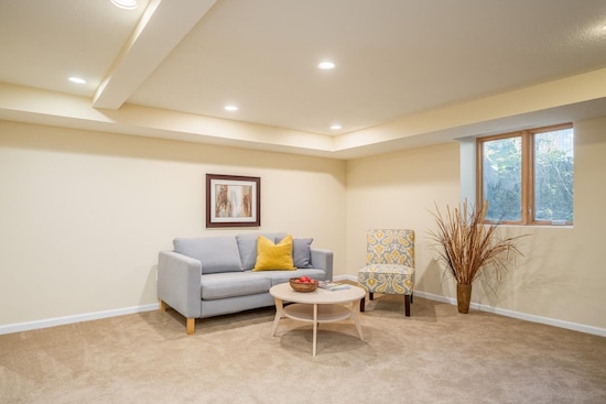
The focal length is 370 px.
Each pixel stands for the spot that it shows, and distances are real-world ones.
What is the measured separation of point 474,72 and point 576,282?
2.40 meters

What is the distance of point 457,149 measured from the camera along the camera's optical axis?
481 cm

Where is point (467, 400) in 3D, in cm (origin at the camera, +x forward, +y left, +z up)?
(234, -103, -125)

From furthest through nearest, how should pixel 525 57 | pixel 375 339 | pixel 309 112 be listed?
1. pixel 309 112
2. pixel 375 339
3. pixel 525 57

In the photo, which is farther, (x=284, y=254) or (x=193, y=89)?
(x=284, y=254)

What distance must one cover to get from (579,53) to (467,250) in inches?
87.9

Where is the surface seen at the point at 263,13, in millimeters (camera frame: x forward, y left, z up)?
(2171, 226, 1078)

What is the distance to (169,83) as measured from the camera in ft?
10.8

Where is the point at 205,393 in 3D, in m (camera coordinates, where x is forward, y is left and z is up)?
(2.37, 0.63, -1.24)

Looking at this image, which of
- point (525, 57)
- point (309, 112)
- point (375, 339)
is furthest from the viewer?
point (309, 112)

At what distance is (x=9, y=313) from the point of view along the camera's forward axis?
3540 millimetres

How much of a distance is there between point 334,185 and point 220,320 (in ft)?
10.1

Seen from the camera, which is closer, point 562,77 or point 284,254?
point 562,77

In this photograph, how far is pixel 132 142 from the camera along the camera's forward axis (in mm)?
4324

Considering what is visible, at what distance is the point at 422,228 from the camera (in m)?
5.20

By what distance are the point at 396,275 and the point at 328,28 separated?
9.33ft

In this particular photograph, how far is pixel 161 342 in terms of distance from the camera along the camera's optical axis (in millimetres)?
3289

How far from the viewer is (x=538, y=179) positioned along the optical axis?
419 cm

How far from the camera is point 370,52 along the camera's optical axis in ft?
8.82

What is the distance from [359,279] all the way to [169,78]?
295 centimetres

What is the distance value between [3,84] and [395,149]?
446 cm

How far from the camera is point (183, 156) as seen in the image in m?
4.69

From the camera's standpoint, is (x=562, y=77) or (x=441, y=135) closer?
(x=562, y=77)
